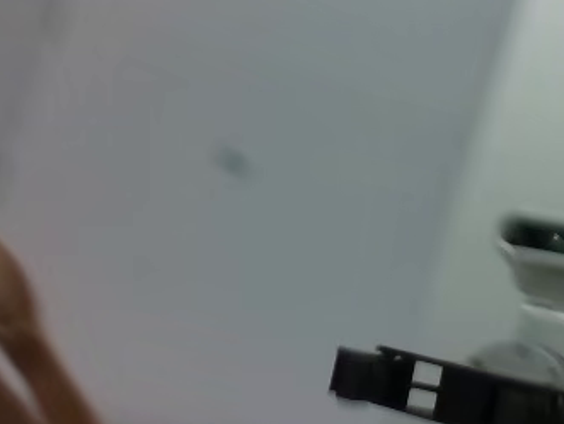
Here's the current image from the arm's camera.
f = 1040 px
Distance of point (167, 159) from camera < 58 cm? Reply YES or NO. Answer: NO
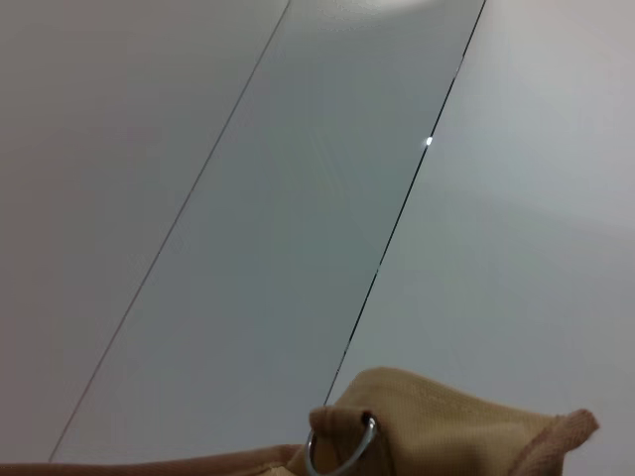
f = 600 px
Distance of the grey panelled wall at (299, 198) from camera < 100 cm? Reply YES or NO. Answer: YES
